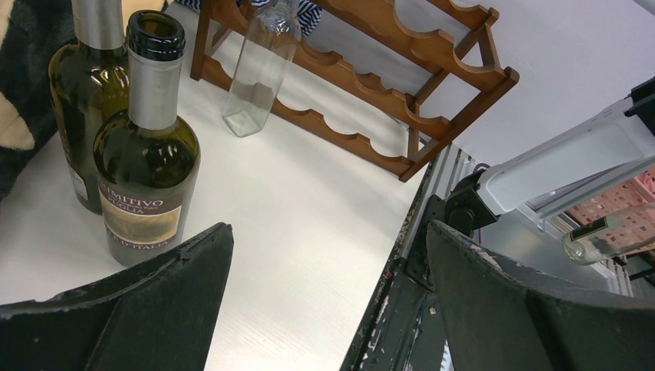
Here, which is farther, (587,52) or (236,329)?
(587,52)

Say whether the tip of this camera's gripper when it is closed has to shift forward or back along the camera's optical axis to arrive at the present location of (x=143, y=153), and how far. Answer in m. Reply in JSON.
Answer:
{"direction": "forward", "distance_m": 0.079}

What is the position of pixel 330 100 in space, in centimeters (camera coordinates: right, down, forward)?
(-0.6, -17.9, 69.0)

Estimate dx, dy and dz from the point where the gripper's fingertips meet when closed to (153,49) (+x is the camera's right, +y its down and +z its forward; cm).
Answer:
(-9.3, -9.1, 2.6)

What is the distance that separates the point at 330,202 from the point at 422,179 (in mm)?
239

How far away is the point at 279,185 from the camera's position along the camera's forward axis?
519mm

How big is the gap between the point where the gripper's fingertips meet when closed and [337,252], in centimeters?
36.0

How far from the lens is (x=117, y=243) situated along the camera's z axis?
31.8 cm

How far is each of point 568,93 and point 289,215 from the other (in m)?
0.597

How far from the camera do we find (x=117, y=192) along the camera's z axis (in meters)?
0.244

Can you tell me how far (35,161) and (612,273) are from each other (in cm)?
113.6

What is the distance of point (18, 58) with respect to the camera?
268 mm

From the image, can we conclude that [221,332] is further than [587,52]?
No

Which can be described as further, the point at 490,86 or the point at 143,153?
the point at 490,86

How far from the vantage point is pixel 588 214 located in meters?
0.788

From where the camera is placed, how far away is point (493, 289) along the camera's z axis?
0.087m

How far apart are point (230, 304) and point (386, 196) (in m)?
0.331

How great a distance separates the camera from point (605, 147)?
14.29 inches

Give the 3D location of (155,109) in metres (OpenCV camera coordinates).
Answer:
(-0.111, -0.048, 0.208)

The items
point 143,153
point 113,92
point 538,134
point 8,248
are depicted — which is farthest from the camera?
point 538,134

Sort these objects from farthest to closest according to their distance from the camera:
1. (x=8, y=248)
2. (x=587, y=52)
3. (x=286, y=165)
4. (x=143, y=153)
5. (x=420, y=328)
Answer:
(x=587, y=52) → (x=286, y=165) → (x=420, y=328) → (x=8, y=248) → (x=143, y=153)

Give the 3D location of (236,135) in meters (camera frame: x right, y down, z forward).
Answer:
(-0.153, -0.081, 0.532)

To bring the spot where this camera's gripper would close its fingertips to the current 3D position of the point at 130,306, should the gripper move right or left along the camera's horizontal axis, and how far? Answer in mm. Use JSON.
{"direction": "left", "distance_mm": 43}

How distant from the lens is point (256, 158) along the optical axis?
52.6 centimetres

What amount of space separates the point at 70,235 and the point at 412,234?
19.04 inches

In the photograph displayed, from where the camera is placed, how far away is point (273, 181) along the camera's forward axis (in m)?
0.518

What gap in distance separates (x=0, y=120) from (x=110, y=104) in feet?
0.261
